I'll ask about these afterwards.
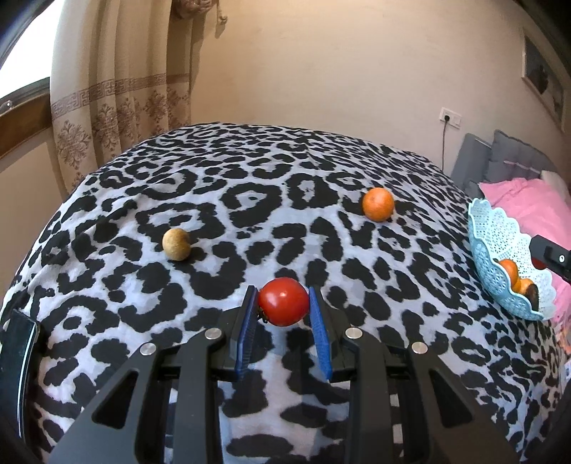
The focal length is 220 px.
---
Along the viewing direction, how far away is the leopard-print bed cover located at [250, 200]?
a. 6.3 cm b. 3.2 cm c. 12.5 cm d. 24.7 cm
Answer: d
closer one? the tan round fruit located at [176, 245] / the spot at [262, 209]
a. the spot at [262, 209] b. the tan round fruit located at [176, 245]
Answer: b
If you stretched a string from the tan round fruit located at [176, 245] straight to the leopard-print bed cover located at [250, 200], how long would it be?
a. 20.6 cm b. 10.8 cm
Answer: b
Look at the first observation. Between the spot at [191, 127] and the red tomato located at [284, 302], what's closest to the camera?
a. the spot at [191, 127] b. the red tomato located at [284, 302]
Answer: b
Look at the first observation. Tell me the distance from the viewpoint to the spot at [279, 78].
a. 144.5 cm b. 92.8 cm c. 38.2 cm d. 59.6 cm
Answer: b
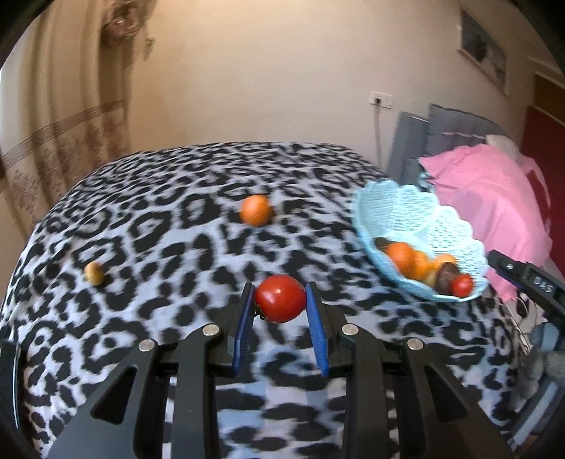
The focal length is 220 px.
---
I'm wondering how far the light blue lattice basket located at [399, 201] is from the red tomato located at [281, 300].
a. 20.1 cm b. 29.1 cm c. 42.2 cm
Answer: b
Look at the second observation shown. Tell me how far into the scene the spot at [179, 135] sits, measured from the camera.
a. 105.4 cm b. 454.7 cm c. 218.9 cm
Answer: a
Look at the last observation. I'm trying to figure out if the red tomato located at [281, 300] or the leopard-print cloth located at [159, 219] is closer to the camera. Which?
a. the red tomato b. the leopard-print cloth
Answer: a
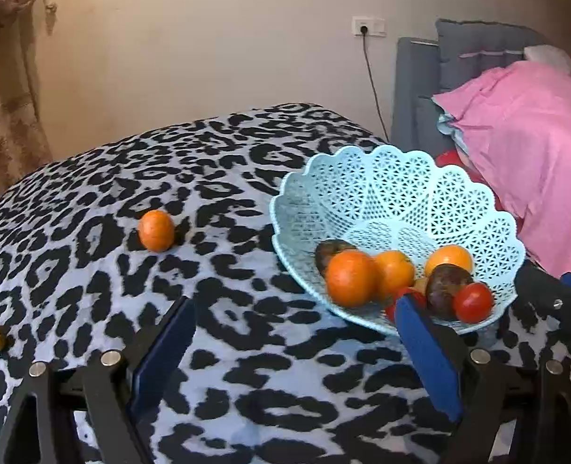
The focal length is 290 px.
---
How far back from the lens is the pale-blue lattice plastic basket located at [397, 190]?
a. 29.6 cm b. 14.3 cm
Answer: a
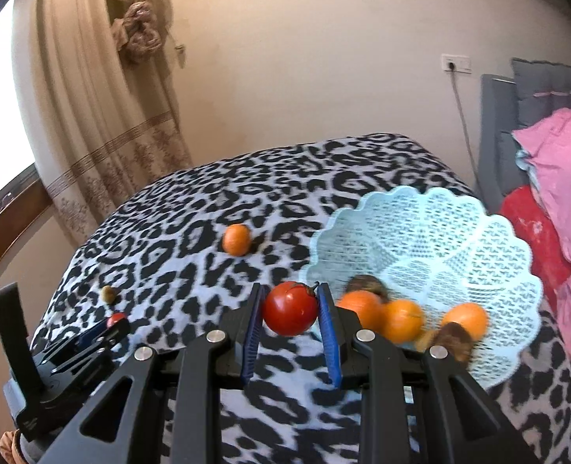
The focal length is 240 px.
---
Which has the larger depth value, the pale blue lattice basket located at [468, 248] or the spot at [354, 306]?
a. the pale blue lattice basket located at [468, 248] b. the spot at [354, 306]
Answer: a
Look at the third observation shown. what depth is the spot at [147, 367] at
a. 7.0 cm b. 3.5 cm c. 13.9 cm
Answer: a
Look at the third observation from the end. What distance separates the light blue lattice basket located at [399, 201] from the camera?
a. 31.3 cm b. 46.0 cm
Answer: a
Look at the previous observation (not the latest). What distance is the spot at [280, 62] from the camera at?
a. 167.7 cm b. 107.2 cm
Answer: b
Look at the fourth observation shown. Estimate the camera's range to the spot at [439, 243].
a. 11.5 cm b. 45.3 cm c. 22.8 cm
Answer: c
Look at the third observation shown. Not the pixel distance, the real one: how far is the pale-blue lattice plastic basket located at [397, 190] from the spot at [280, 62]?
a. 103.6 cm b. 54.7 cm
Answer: a
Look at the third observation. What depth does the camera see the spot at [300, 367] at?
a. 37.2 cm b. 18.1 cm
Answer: b
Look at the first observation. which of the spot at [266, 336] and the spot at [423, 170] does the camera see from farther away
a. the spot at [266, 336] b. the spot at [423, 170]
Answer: b
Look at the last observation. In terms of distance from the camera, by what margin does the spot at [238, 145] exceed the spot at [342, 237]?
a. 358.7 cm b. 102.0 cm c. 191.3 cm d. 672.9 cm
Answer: b
